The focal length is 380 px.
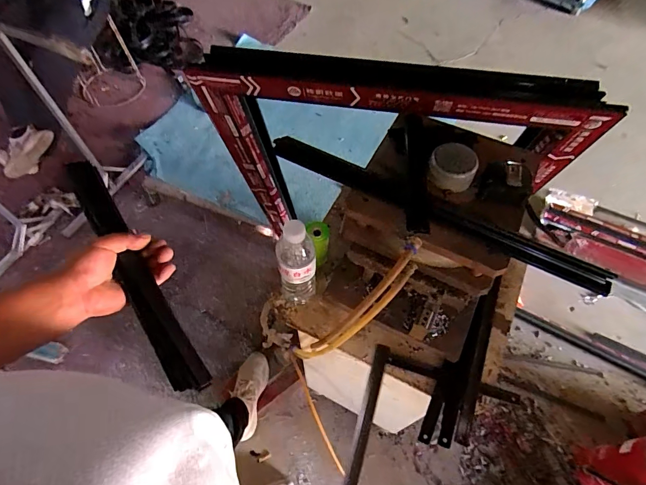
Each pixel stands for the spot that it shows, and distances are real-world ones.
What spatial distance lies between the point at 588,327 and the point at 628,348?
0.150 metres

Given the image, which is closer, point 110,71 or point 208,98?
point 208,98

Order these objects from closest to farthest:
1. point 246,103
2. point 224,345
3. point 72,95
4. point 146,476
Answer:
point 146,476 < point 246,103 < point 224,345 < point 72,95

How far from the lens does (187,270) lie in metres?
1.703

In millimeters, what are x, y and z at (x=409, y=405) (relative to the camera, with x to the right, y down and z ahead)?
(213, 401, 942)

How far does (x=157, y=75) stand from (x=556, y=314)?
8.389 ft

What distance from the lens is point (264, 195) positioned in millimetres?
1095

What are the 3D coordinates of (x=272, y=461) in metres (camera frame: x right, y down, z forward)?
(-0.175, 0.764, 1.331)

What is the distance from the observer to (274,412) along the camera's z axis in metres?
1.415

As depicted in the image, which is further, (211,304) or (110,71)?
(110,71)

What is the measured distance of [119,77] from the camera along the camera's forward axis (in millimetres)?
2406

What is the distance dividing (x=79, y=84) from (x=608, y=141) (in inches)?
124.02

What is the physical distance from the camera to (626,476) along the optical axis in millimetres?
1043

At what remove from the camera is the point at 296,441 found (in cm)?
136.5

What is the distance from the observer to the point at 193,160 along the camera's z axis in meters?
2.154

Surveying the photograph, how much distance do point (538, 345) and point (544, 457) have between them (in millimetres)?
403

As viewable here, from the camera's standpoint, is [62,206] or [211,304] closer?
[211,304]

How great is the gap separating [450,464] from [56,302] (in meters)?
1.339

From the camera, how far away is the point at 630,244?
1.672 metres

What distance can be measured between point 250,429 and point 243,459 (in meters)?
0.103

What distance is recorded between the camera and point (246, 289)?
66.01 inches

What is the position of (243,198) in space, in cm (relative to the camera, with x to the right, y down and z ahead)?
(-42.7, -23.5, 205.1)

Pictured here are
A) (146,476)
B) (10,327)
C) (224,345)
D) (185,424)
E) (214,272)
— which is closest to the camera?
(146,476)
